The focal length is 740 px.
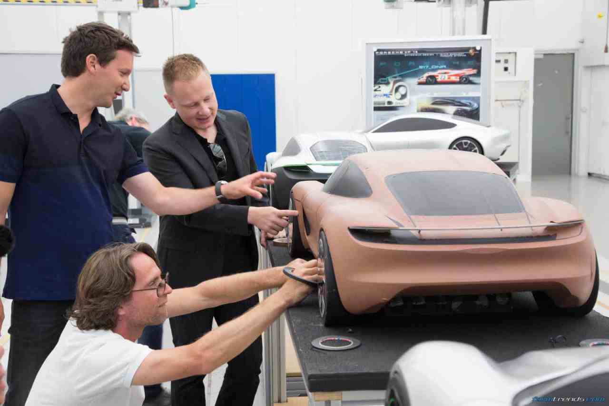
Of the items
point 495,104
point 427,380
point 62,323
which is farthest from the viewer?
point 495,104

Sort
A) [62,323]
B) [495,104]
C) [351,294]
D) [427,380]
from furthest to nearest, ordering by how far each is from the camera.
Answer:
1. [495,104]
2. [62,323]
3. [351,294]
4. [427,380]

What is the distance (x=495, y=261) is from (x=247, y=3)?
44.9 ft

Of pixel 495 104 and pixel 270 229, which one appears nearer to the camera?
pixel 270 229

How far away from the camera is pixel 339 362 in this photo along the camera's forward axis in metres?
2.01

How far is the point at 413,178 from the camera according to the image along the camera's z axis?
2480 millimetres

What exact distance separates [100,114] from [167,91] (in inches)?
14.0

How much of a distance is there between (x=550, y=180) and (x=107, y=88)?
1519 centimetres

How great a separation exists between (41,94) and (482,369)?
6.73 ft

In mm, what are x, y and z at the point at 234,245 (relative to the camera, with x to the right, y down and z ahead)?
(-312, 189, 3316)

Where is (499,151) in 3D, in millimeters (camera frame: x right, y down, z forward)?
(2792, -734, 10648)

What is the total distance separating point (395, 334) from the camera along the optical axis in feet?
7.46

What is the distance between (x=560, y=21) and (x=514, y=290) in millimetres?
16056

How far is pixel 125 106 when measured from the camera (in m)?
11.1

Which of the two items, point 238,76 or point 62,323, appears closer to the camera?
point 62,323

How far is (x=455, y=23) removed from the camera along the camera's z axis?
13.0m

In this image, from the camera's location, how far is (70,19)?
1462 cm

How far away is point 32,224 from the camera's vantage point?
267 cm

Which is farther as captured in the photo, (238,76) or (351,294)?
(238,76)

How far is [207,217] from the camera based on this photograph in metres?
3.11

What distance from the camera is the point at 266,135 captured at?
14.4m

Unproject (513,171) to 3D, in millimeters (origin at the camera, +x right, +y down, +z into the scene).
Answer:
(1716, -262, 6113)

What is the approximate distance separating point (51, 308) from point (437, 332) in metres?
1.39
